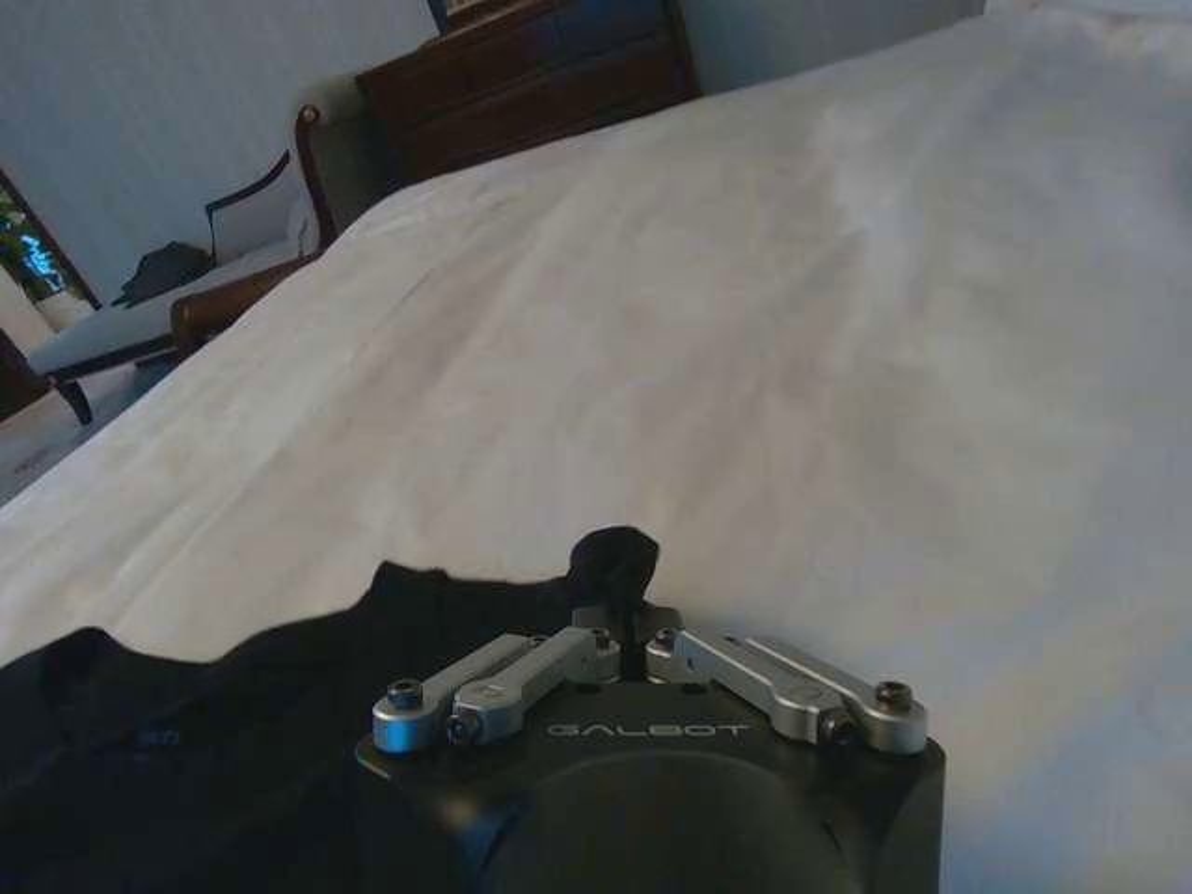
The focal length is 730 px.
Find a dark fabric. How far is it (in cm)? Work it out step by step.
Position in the image: (176, 265)
Edge pixels: (124, 286), (205, 251)
Apparent span = √((205 - 124)² + (286 - 251)²) = 88 px
True span ≈ 39.9 cm
Depth = focal length · true span / apparent span = 730 · 39.9 / 88 = 331.0 cm
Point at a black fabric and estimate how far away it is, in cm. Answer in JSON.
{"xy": [155, 773], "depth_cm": 25.9}
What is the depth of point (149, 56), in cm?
310.7
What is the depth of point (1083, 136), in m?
0.425
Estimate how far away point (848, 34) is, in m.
2.723
